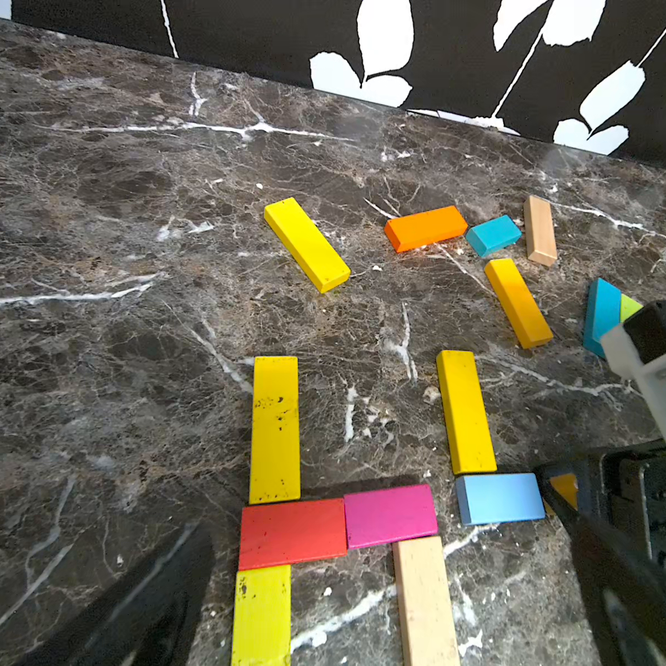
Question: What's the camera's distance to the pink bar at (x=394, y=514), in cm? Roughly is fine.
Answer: 24 cm

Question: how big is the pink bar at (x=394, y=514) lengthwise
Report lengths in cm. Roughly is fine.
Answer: 6 cm

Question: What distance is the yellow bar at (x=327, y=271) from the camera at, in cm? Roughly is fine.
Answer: 31 cm

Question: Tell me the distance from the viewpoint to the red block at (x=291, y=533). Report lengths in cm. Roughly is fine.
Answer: 22 cm

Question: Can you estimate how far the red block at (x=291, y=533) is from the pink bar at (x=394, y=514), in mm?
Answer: 64 mm

